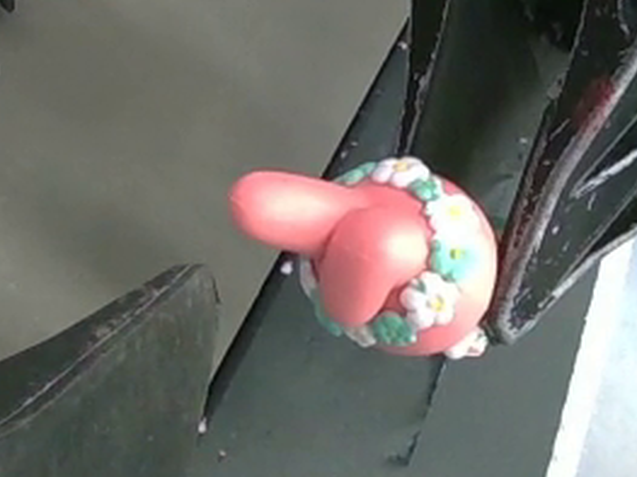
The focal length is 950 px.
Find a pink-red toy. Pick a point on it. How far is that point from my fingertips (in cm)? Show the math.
Where the fingertips would meet: pixel (444, 286), depth ≈ 14.9 cm
Pink-red toy: pixel (391, 245), depth ≈ 18.1 cm
Forward = object depth - fingertip depth = 18.1 - 14.9 = 3.2 cm
Right of the fingertips ≈ -1.0 cm
Down from the fingertips ≈ -0.4 cm
Distance = sqrt(forward^2 + right^2 + down^2) = sqrt(3.2^2 + (-1.0)^2 + (-0.4)^2) = 3.4 cm
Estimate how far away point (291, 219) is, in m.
0.180
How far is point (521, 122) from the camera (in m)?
0.250
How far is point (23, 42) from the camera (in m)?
0.246
